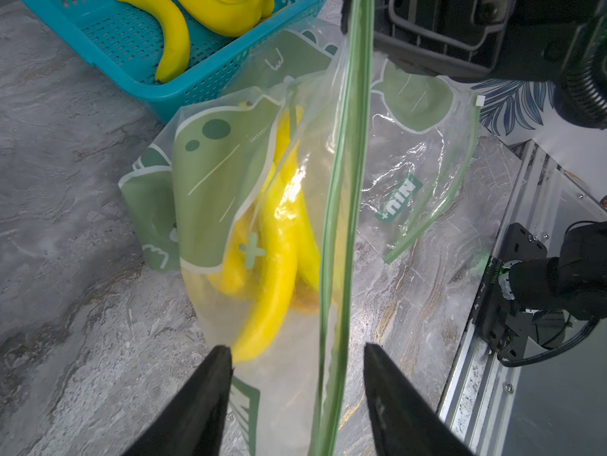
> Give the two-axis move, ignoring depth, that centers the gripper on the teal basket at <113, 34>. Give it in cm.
left 24.4 and up 13.6
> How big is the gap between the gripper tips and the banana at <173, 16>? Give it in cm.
41.3
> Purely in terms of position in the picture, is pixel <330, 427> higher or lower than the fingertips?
lower
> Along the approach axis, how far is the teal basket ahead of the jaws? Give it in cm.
33.7
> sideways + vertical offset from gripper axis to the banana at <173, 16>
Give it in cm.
left 16.4 and up 15.5
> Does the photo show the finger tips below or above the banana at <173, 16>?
below
